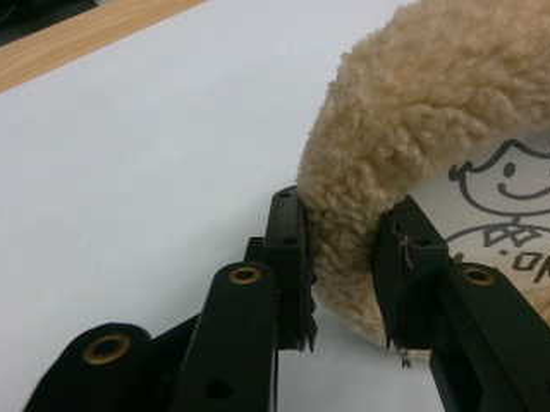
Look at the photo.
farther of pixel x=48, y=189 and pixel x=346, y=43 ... Pixel x=346, y=43.
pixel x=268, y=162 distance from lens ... 19.9 cm.
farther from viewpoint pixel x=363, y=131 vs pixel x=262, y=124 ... Pixel x=262, y=124.
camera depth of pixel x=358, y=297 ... 10.7 cm.
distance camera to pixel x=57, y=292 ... 17.7 cm.
